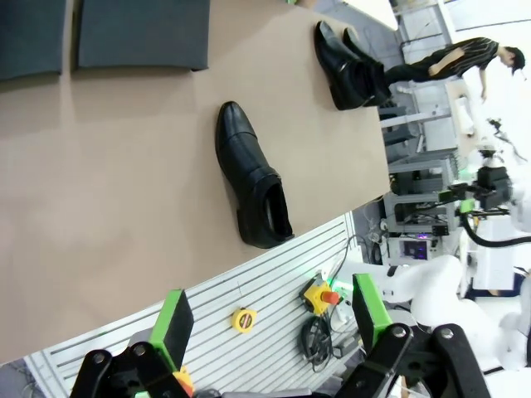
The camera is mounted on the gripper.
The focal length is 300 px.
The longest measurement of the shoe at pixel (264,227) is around 27.0 cm.
